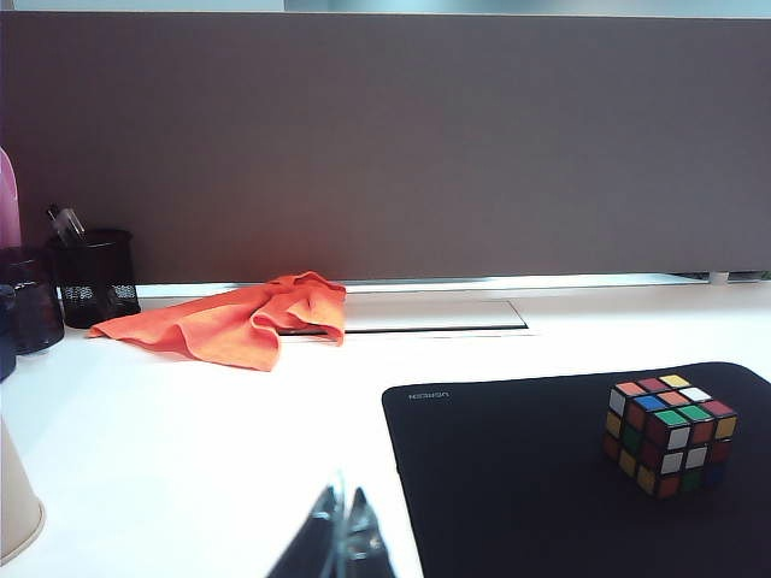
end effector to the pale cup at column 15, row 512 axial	15 cm
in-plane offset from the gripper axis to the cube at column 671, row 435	18 cm to the right, 17 cm down
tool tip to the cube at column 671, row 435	32 cm
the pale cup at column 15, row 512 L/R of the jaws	left
